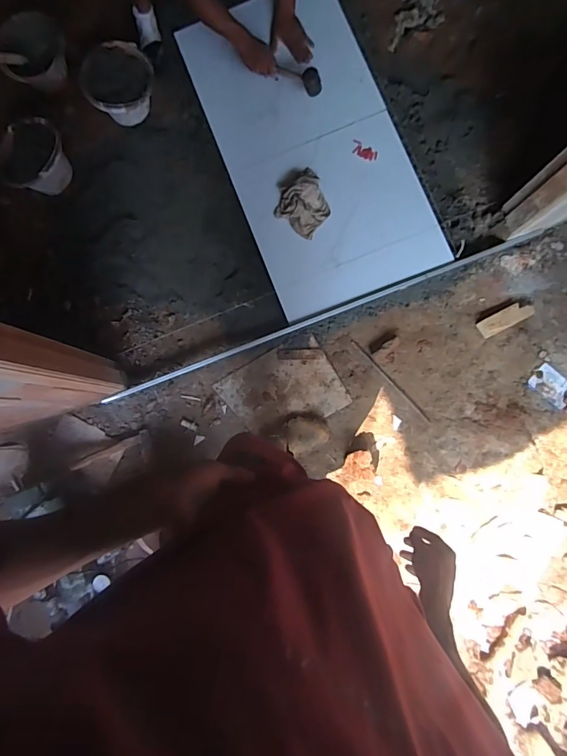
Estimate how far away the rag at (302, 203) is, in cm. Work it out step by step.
Edge pixels: (279, 181), (326, 219)
Actual span: about 20.5 cm
Apparent span = sqrt((326 - 279)^2 + (219 - 181)^2) = 60 px
Focal length: about 430 px
Distance from the camera = focal length * actual span / apparent span = 430 * 20.5 / 60 = 146.9 cm
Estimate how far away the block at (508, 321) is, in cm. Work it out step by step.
Edge pixels: (479, 332), (532, 305)
Actual span: about 20.1 cm
Apparent span = sqrt((532 - 479)^2 + (332 - 305)^2) = 59 px
Distance from the camera = focal length * actual span / apparent span = 430 * 20.1 / 59 = 146.5 cm
